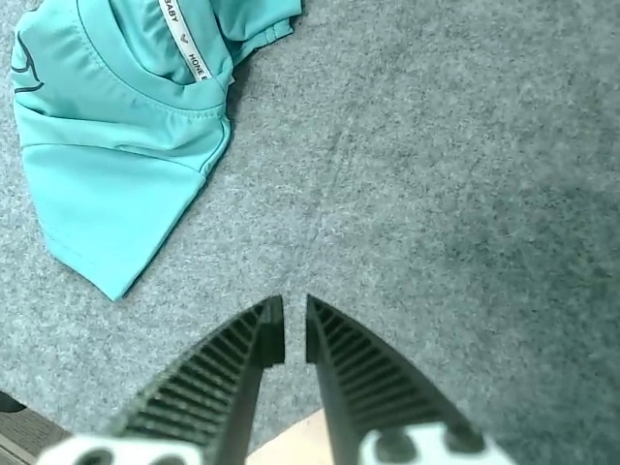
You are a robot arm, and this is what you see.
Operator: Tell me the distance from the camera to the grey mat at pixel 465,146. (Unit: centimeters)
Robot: 25.5
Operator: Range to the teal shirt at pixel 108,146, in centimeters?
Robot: 29.2
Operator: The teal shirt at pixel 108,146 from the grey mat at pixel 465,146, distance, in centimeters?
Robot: 22.8
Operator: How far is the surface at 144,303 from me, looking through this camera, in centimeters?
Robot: 29.0
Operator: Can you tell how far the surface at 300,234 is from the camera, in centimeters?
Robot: 27.1
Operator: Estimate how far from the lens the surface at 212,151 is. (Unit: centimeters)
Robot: 28.5
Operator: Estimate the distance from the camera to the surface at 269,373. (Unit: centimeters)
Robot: 26.4
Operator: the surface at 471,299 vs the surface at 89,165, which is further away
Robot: surface at 89,165
